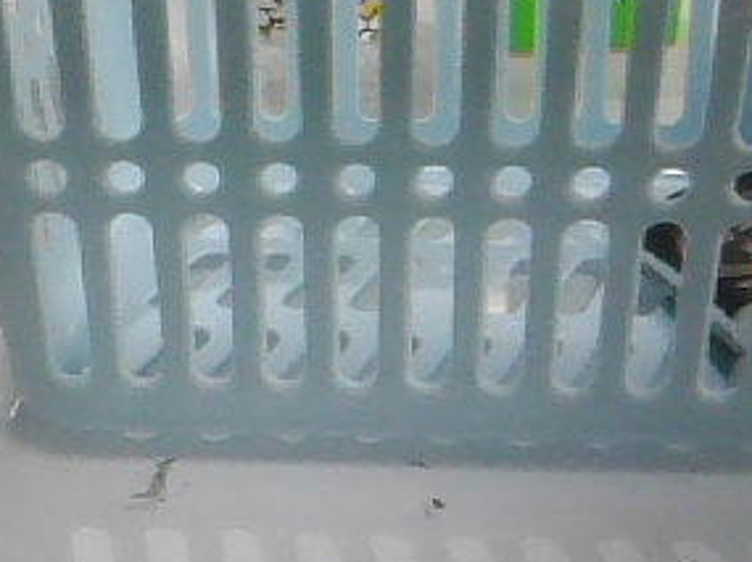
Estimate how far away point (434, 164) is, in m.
0.314
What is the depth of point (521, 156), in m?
0.312
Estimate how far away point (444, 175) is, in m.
0.315
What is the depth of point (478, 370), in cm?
34.2
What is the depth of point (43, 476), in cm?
35.7
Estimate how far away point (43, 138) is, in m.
0.316
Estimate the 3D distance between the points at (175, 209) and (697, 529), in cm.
15.8
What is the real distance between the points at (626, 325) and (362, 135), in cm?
8.5
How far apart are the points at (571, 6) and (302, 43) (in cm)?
6.2
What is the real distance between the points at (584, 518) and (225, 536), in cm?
9.4
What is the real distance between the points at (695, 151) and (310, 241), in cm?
9.7
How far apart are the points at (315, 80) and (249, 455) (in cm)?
12.1
